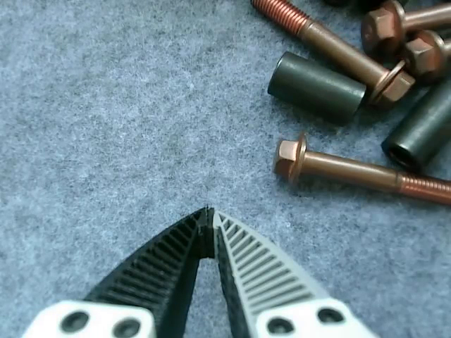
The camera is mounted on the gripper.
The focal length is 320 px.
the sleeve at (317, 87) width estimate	2.2 centimetres
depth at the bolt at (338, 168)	15.9 centimetres
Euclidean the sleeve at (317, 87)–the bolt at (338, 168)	4.1 centimetres
